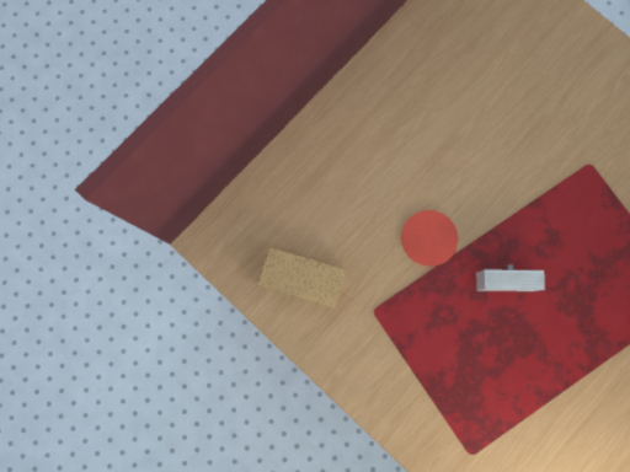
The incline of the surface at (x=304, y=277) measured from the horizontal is 0°.
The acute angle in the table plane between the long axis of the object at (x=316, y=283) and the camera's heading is 71°.
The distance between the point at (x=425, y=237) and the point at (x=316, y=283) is 8.2 inches.
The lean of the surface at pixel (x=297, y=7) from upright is 0°.
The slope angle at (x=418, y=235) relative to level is 0°.
